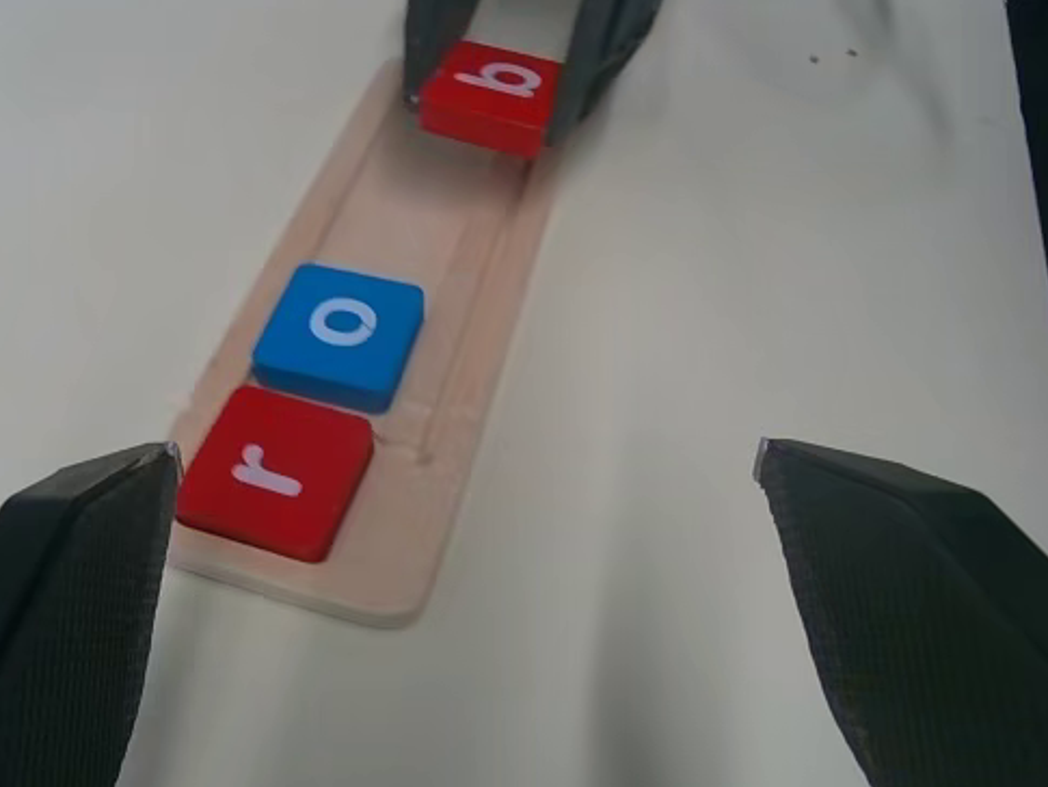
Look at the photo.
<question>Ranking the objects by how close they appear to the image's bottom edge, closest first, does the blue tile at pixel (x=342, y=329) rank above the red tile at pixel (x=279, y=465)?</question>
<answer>no</answer>
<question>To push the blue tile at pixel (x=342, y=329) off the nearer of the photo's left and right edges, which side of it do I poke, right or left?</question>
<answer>right</answer>
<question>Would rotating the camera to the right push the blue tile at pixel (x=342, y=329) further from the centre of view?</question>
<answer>yes</answer>
